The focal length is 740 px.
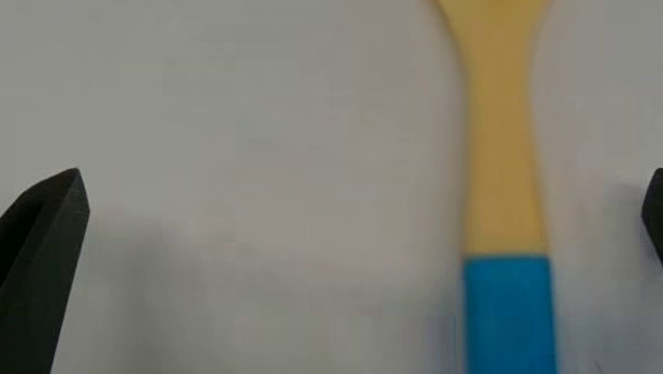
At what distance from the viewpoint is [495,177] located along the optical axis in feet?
0.444

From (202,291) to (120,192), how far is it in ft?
0.088

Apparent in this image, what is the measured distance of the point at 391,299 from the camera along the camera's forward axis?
0.138 meters

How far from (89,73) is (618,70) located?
0.107 metres

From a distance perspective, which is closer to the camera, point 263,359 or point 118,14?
point 263,359

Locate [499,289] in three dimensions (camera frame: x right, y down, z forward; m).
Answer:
(0.028, 0.018, 0.126)

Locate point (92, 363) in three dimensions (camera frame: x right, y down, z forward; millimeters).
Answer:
(-46, 34, 140)

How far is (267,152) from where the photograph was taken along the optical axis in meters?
0.148

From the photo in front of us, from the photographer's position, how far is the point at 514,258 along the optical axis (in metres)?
0.128

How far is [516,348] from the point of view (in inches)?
4.79

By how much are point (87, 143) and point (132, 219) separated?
1.9 centimetres

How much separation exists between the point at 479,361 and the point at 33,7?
119 millimetres

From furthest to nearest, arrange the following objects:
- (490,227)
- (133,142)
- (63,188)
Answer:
(133,142), (490,227), (63,188)

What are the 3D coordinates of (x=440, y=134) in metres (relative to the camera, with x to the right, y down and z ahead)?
(0.021, -0.010, 0.145)

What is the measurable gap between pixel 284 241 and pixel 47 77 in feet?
0.206

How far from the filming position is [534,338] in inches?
4.80

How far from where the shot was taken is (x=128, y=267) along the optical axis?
14.5 cm

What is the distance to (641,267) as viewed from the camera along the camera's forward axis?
13.5 centimetres

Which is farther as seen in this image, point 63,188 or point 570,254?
point 570,254

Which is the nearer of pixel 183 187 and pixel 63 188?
pixel 63 188

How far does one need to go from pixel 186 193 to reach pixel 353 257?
36mm

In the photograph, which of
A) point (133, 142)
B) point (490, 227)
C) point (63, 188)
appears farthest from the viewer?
point (133, 142)

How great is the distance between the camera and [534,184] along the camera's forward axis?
0.443ft
